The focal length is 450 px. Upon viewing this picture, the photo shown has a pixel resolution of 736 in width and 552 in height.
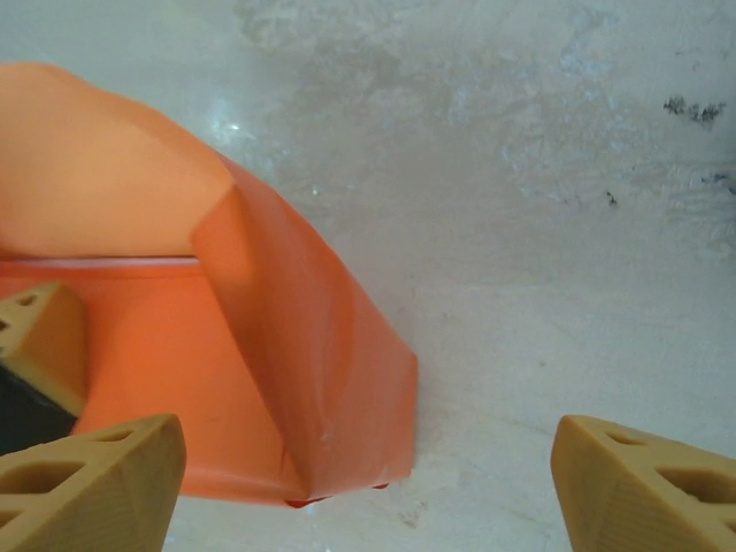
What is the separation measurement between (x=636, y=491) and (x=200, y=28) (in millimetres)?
455

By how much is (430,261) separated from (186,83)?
0.27m

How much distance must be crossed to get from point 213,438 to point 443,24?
325mm

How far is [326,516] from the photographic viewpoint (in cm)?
25.8

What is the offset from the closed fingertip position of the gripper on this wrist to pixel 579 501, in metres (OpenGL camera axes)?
(0.040, -0.009, 0.009)

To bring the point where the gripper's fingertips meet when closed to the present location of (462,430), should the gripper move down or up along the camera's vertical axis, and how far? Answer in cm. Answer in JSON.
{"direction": "down", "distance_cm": 5.4}

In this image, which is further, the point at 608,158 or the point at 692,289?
the point at 608,158

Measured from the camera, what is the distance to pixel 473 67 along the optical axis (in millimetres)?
316

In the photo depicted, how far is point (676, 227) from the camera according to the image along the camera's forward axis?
0.25 meters

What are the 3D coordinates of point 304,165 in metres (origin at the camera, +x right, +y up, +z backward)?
(-0.044, 0.079, -0.329)

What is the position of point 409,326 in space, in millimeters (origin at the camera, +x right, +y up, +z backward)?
(27, -32, -277)

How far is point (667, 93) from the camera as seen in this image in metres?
0.28

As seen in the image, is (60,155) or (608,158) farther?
(608,158)

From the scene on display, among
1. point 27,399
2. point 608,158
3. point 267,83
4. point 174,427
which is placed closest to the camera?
point 174,427

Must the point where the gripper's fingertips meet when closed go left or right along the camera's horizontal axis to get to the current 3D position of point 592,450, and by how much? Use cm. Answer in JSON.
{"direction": "right", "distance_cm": 3.9}

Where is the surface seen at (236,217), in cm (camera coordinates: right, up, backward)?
(-2.4, 1.0, -8.4)

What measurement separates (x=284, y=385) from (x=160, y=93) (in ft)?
1.23

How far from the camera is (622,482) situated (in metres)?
0.07

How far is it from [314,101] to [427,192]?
11.9 centimetres

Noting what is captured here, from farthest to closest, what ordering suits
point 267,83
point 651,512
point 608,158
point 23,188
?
point 267,83 → point 608,158 → point 23,188 → point 651,512

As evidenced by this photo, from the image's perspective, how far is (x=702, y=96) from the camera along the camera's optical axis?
0.27 m

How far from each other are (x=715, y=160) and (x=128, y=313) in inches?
12.23

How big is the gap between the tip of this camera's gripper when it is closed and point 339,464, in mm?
48

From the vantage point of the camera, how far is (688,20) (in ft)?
0.94

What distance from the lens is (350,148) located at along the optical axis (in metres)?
0.32

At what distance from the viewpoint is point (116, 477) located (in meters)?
0.07

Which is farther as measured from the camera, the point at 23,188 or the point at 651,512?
the point at 23,188
